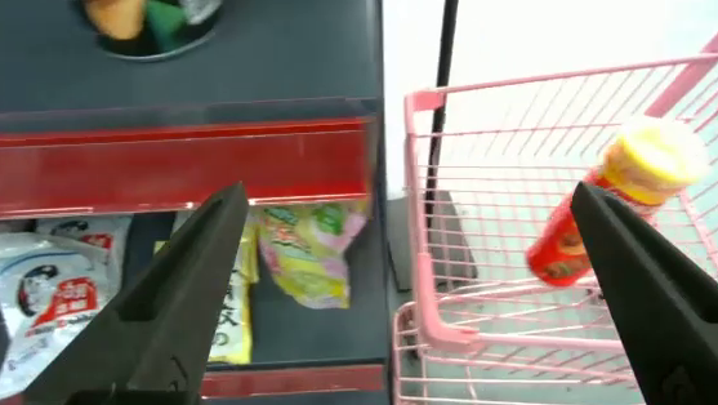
Question: depth of the spot at (281, 154)
Round it.
Answer: 7 in

Question: In this image, is the spot at (325, 120) over 3 in away from the camera?
Answer: yes

Question: Along the viewing direction, how far away is the spot at (16, 98)? Round it.
Answer: 7 in

